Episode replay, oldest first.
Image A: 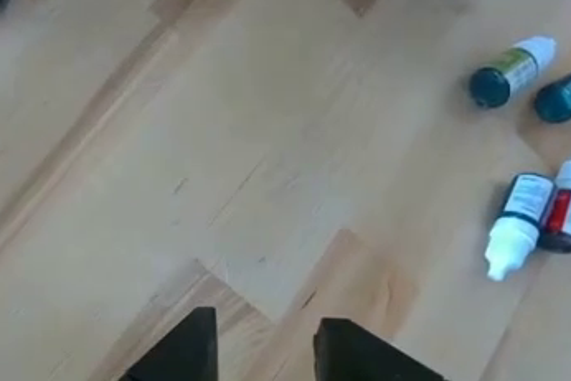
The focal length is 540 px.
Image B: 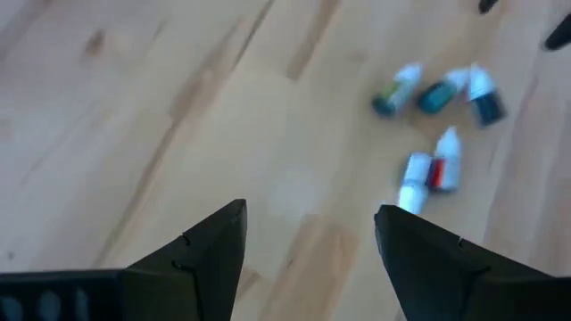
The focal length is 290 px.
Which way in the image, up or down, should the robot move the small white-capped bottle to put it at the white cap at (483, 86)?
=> up
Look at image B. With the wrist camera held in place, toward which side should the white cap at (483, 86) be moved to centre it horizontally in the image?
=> left
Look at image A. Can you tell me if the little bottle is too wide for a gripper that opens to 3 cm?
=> nope
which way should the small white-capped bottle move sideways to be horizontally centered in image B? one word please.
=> left
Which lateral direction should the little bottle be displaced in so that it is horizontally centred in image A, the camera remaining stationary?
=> left
